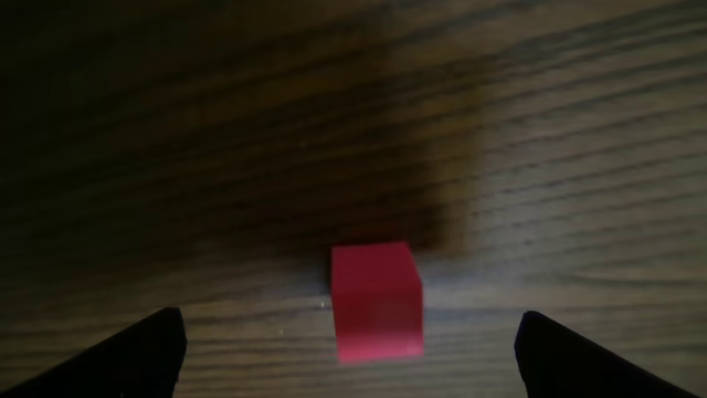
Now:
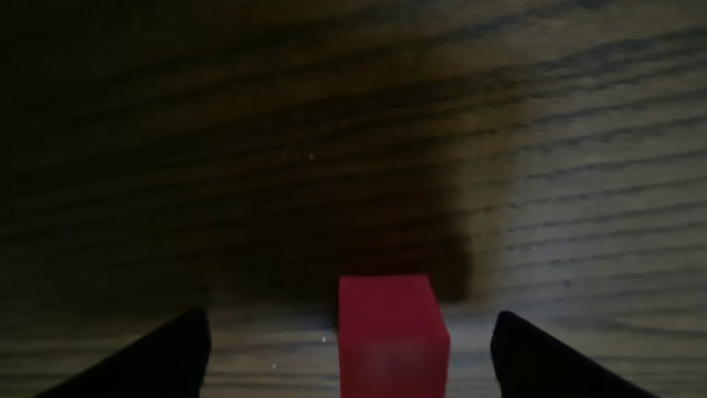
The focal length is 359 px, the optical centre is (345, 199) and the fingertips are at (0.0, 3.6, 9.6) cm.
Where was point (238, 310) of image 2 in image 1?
[245, 281]
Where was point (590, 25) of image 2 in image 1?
[521, 23]
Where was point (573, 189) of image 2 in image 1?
[524, 160]
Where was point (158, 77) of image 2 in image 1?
[169, 86]
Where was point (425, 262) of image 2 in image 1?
[405, 230]
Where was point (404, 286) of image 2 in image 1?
[387, 254]
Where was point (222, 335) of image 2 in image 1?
[232, 304]
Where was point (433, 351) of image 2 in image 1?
[411, 301]
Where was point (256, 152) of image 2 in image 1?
[256, 143]
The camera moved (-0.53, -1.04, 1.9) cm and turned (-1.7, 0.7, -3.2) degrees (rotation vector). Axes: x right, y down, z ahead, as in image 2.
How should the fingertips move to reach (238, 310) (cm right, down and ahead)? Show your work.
Same point in image 1: (245, 281)
Lens distortion: small
With the camera's turn undone = (245, 281) rotated by (1.7, -0.7, 3.2) degrees = (237, 264)
Disparity in y = 264 - 310 = -46 px
Pixels from centre = 264 - 199 = 65 px
Depth = (focal length * move down - pixels from centre * move ahead) / disparity = (359 * (-1.04) - 65 * 1.9) / (-46) = (-373.36 - 123.5) / (-46) = -496.86 / (-46) = 10.8 cm
Right of the camera = (x - centre x) * depth / focal length = (238 - 345) * 10.8 / 359 = -3.2 cm
Down from the camera = (y - centre y) * depth / focal length = (310 - 199) * 10.8 / 359 = 3.3 cm
Offset = (right, down, depth) - fingertips = (-3.2, 3.3, 10.8) - (0.0, 3.6, 9.6) = (-3.2, -0.3, 1.2) cm
Between the fingers? maybe
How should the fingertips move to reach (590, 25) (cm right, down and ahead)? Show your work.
Same point in image 1: (521, 23)
Lens distortion: small
With the camera's turn undone = (521, 23) rotated by (1.7, -0.7, 3.2) degrees = (528, 21)
Disparity in x = 528 - 590 = -62 px
Pixels from centre = 528 - 345 = 183 px
Depth = (focal length * move right - pixels from centre * move ahead) / disparity = (359 * (-0.53) - 183 * 1.9) / (-62) = (-190.27 - 347.7) / (-62) = -537.97 / (-62) = 8.7 cm
Right of the camera = (x - centre x) * depth / focal length = (590 - 345) * 8.7 / 359 = 5.9 cm
Down from the camera = (y - centre y) * depth / focal length = (25 - 199) * 8.7 / 359 = -4.2 cm
Offset = (right, down, depth) - fingertips = (5.9, -4.2, 8.7) - (0.0, 3.6, 9.6) = (5.9, -7.8, -0.9) cm
Between the fingers? no
